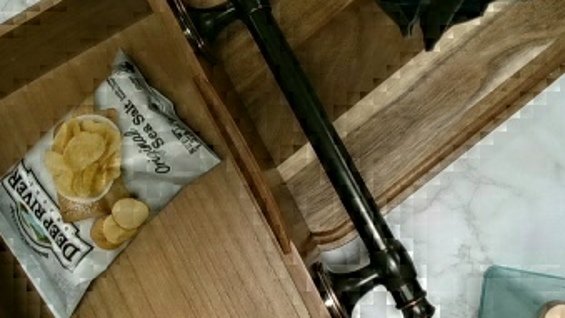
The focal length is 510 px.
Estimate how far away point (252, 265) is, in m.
0.424
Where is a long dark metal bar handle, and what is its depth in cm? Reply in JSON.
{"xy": [390, 260], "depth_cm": 36.2}
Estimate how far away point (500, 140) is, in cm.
44.9
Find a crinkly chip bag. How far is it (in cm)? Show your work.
Location: (109, 167)
Endpoints: (20, 260), (172, 103)
Size in the image = sqrt((172 - 20)**2 + (260 - 103)**2) = 219 px
Physical size ~ 17.6 cm
Distance from the camera = focal length * physical size / size in the image = 510 * 17.6 / 219 = 41.0 cm
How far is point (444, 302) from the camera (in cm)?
44.3
